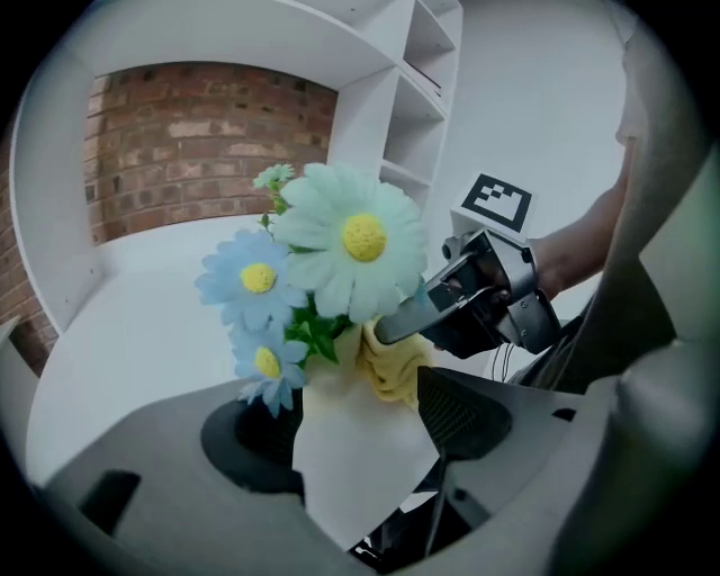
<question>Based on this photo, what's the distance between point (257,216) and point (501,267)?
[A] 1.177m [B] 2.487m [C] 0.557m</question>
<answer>[C]</answer>
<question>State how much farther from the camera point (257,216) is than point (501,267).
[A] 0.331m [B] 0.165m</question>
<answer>[A]</answer>
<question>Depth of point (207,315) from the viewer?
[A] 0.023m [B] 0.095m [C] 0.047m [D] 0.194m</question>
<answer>[D]</answer>
